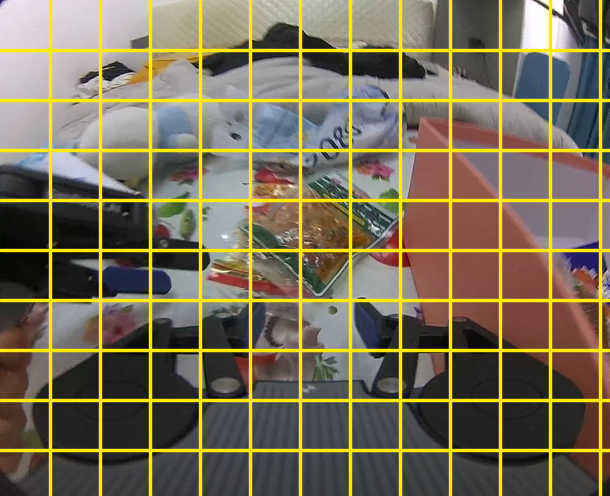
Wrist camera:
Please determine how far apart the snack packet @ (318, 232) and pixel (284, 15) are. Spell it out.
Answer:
One hundred seventy centimetres
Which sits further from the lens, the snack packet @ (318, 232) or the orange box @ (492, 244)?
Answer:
The snack packet
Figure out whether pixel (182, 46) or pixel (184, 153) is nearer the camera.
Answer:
Pixel (184, 153)
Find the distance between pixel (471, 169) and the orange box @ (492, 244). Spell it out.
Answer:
Four centimetres
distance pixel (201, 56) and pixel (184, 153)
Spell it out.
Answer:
One hundred forty-one centimetres
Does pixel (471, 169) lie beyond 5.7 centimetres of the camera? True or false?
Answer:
True
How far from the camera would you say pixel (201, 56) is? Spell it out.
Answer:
One hundred thirty-one centimetres
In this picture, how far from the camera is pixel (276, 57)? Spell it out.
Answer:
Sixty-five centimetres
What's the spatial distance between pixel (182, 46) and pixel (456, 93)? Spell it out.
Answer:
One hundred sixty-four centimetres
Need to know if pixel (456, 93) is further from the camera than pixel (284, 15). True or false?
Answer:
False
